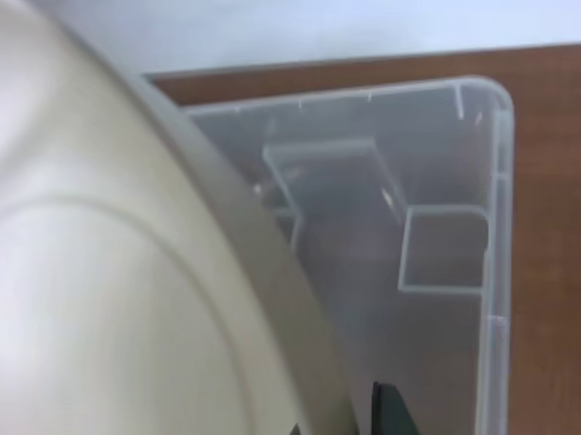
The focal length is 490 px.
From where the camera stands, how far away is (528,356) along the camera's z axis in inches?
12.91

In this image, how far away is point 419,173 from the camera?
1.221ft

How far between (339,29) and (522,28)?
7.30 inches

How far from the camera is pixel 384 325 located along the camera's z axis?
380 mm

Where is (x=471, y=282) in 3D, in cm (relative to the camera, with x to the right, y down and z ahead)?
(14.0, 5.1, 36.8)

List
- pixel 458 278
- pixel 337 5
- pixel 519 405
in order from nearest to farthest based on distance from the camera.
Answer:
pixel 519 405, pixel 458 278, pixel 337 5

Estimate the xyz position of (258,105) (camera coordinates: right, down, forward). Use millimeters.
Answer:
(-22, -80, 360)

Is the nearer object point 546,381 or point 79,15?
point 546,381

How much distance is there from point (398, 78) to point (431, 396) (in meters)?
0.319

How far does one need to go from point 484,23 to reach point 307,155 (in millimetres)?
230

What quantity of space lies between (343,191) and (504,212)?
17.8 cm

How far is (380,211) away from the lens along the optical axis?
0.428 m

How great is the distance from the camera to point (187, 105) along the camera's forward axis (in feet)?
2.011

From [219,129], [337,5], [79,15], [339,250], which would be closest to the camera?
[219,129]

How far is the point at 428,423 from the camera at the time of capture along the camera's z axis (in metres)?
0.333

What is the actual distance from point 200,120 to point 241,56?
9.67 inches

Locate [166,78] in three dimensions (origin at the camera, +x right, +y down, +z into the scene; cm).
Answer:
(-15.6, -17.8, 65.5)

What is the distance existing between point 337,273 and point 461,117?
0.567ft

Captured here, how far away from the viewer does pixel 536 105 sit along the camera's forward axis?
425 millimetres

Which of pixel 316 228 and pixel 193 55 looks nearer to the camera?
pixel 316 228

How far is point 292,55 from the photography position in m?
0.580

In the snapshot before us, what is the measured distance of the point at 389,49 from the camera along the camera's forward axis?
52.8 cm

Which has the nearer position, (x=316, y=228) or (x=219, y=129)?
(x=219, y=129)
